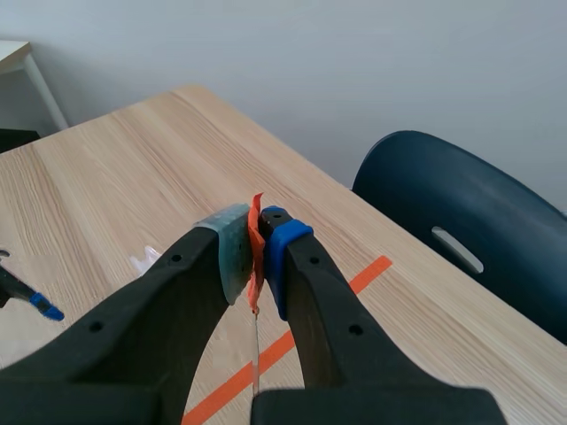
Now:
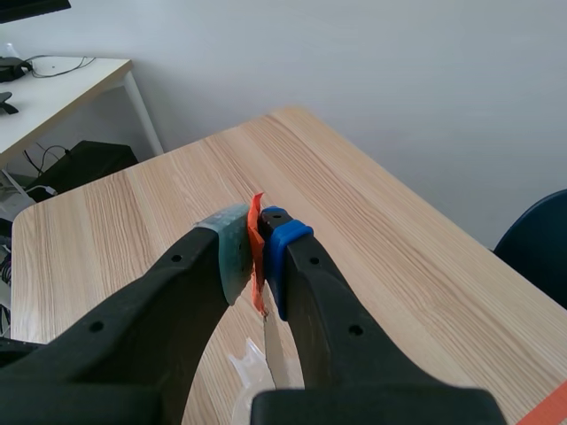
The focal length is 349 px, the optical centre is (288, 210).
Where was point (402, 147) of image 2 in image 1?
[299, 123]
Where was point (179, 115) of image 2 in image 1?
[88, 99]
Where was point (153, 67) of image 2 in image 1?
[55, 50]
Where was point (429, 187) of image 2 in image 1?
[325, 157]
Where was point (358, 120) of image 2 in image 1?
[259, 100]
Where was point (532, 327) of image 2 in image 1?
[365, 234]
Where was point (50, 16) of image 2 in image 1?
out of view
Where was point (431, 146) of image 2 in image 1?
[322, 121]
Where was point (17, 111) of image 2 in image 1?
out of view
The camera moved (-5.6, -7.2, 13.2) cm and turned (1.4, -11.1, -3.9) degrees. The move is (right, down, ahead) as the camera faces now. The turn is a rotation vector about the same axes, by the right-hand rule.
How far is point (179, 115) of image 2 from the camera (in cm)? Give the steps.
Match in image 1: (88, 99)
Lens distortion: small
Corrected for the turn = (88, 99) rotated by (-1.4, 11.1, 3.9) degrees = (178, 107)
Disparity in y = 107 - 115 = -8 px, too small to triangulate
Depth ≈ 129.2 cm
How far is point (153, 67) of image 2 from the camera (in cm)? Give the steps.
Match in image 1: (55, 50)
Lens distortion: small
Corrected for the turn = (55, 50) rotated by (-1.4, 11.1, 3.9) degrees = (154, 63)
Disparity in y = 63 - 67 = -4 px, too small to triangulate
Depth ≈ 116.5 cm
